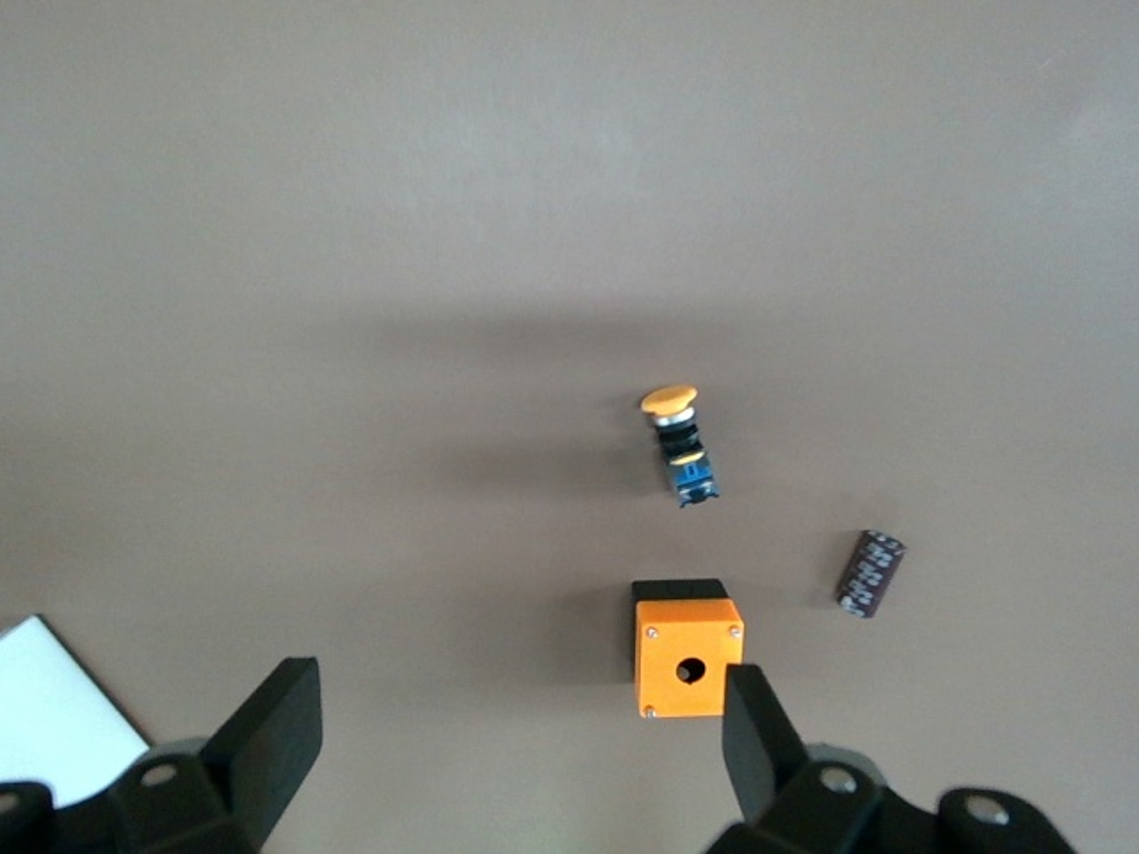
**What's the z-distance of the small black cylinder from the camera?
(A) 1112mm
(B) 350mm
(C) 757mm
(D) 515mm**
(D)

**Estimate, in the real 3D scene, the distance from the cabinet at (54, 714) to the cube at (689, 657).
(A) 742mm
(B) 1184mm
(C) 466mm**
(C)

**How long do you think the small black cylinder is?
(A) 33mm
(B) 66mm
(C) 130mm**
(B)

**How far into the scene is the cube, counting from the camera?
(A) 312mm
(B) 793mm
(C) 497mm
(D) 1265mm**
(C)

